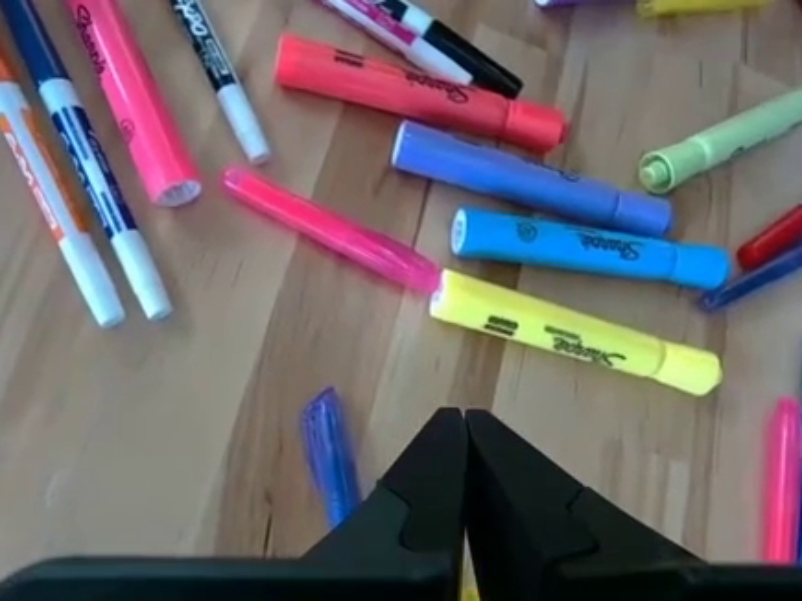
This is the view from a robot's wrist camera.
- What's the purple marker located at column 436, row 155's width? Round it. Don't use digits.
- Two centimetres
- From the image, estimate how long the purple marker located at column 436, row 155 really is. Round it. Don't use digits.
- Twelve centimetres
- How far is the purple marker located at column 436, row 155 located from the blue marker located at column 493, row 236? Round it. Don't use digits.
- Four centimetres
- Measure longest side of the orange marker located at column 321, row 70. Round it. Don't use digits.
- Twelve centimetres
- width check, the orange marker located at column 321, row 70 vs 3 centimetres: is it wider
Answer yes or no.
- No
